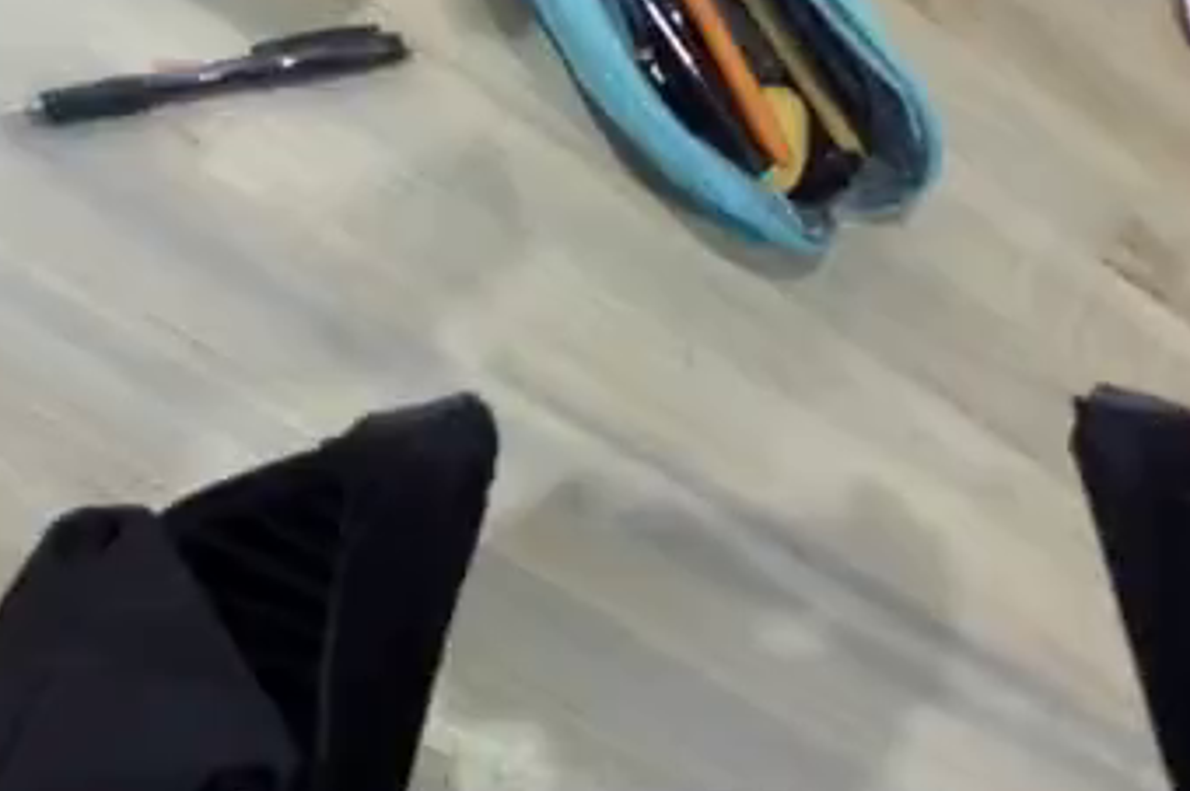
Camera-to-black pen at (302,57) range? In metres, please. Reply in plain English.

The camera is 0.479 m from the black pen at (302,57).

